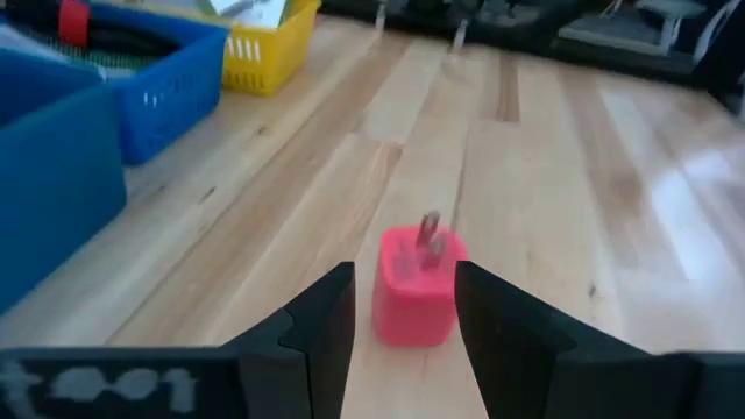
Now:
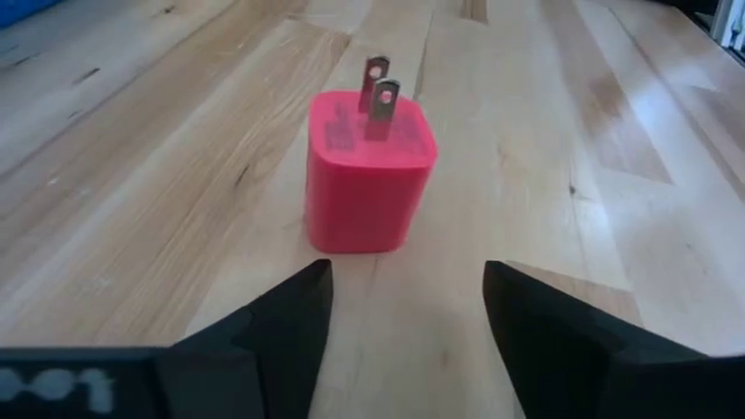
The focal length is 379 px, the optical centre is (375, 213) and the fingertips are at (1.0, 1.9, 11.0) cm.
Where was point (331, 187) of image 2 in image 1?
[395, 306]
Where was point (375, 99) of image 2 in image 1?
[426, 248]
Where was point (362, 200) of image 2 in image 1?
[417, 314]
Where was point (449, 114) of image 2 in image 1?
[486, 220]
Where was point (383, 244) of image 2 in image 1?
[431, 344]
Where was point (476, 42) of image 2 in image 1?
[510, 146]
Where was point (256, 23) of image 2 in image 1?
[324, 140]
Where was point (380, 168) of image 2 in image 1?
[431, 295]
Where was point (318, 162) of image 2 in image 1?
[386, 287]
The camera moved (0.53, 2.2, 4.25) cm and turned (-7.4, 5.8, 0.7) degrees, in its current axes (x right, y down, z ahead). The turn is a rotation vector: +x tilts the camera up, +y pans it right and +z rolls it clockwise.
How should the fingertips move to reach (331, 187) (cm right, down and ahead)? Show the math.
Same point in image 1: (395, 306)
Lens distortion: small
Without the rotation = (395, 306) rotated by (7.4, -5.8, -0.7) degrees = (357, 255)
Disparity in y = 255 - 187 = 68 px
Pixels from centre = 255 - 213 = 42 px
Depth = (focal length × move down - pixels from centre × move ahead) / disparity = (379 × 2.2 - 42 × 4.25) / 68 = (833.8 - 178.5) / 68 = 655.3 / 68 = 9.6 cm
Right of the camera = (x - centre x) × depth / focal length = (331 - 375) × 9.6 / 379 = -1.1 cm
Down from the camera = (y - centre y) × depth / focal length = (187 - 213) × 9.6 / 379 = -0.7 cm
From the fingertips = (right, down, depth) - fingertips = (-1.1, -0.7, 9.6) - (1.0, 1.9, 11.0) = (-2.1, -2.6, -1.4) cm
Between the fingers? no
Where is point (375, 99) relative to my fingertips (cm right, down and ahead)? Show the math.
Same point in image 1: (426, 248)
Lens distortion: small
Without the rotation = (426, 248) rotated by (7.4, -5.8, -0.7) degrees = (387, 198)
Disparity in y = 198 - 99 = 99 px
Pixels from centre = 198 - 213 = -15 px
Depth = (focal length × move down - pixels from centre × move ahead) / disparity = (379 × 2.2 - (-15) × 4.25) / 99 = (833.8 - (-63.75)) / 99 = 897.55 / 99 = 9.1 cm
Right of the camera = (x - centre x) × depth / focal length = (375 - 375) × 9.1 / 379 = 0.0 cm
Down from the camera = (y - centre y) × depth / focal length = (99 - 213) × 9.1 / 379 = -2.7 cm
From the fingertips = (right, down, depth) - fingertips = (0.0, -2.7, 9.1) - (1.0, 1.9, 11.0) = (-1.0, -4.6, -1.9) cm
Between the fingers? no
